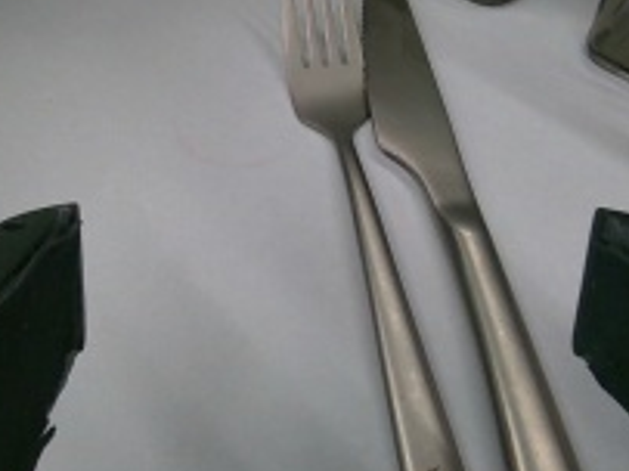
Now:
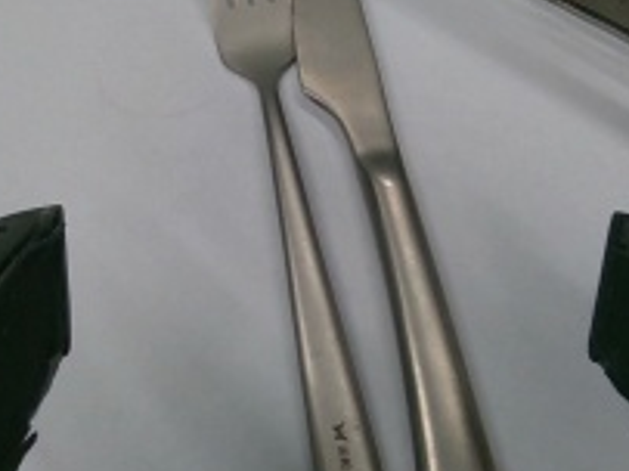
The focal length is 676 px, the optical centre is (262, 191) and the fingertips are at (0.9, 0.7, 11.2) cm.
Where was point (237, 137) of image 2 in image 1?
[314, 187]
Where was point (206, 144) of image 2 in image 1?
[284, 192]
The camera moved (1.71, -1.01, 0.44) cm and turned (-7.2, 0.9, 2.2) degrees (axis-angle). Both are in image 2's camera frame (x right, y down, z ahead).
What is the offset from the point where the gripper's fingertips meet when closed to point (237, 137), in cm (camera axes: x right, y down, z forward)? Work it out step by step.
In image 1: (314, 187)
Lens distortion: small
With the camera's turn undone = (314, 187) rotated by (7.2, -0.9, -2.2) degrees = (302, 100)
Parallax in x = 302 - 237 = 65 px
Pixels from centre = 302 - 262 = 40 px
Depth = (focal length * move right - pixels from centre * move ahead) / parallax = (676 * 1.71 - 40 * 0.44) / 65 = (1155.96 - 17.6) / 65 = 1138.36 / 65 = 17.5 cm
Right of the camera = (x - centre x) * depth / focal length = (237 - 262) * 17.5 / 676 = -0.6 cm
Down from the camera = (y - centre y) * depth / focal length = (137 - 191) * 17.5 / 676 = -1.4 cm
Offset = (right, down, depth) - fingertips = (-0.6, -1.4, 17.5) - (0.9, 0.7, 11.2) = (-1.5, -2.1, 6.3) cm
Between the fingers? no
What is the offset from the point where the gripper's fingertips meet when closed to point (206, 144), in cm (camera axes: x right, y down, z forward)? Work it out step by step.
In image 1: (284, 192)
Lens distortion: small
With the camera's turn undone = (284, 192) rotated by (7.2, -0.9, -2.2) degrees = (272, 106)
Parallax in x = 272 - 206 = 66 px
Pixels from centre = 272 - 262 = 10 px
Depth = (focal length * move right - pixels from centre * move ahead) / parallax = (676 * 1.71 - 10 * 0.44) / 66 = (1155.96 - 4.4) / 66 = 1151.56 / 66 = 17.4 cm
Right of the camera = (x - centre x) * depth / focal length = (206 - 262) * 17.4 / 676 = -1.4 cm
Down from the camera = (y - centre y) * depth / focal length = (144 - 191) * 17.4 / 676 = -1.2 cm
Offset = (right, down, depth) - fingertips = (-1.4, -1.2, 17.4) - (0.9, 0.7, 11.2) = (-2.3, -1.9, 6.2) cm
Between the fingers? no
